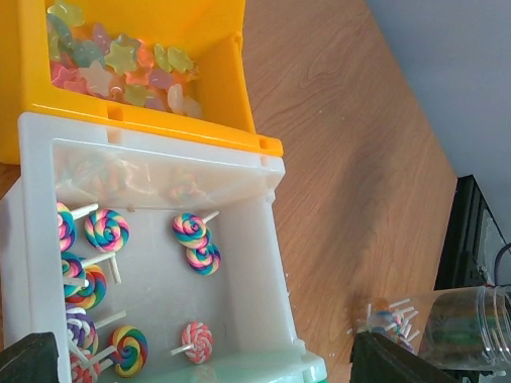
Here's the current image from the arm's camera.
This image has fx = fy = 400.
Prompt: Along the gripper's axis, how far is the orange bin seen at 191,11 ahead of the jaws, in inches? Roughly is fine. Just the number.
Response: 9

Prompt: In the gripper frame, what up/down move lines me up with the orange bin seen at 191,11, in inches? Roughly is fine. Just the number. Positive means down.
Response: -3

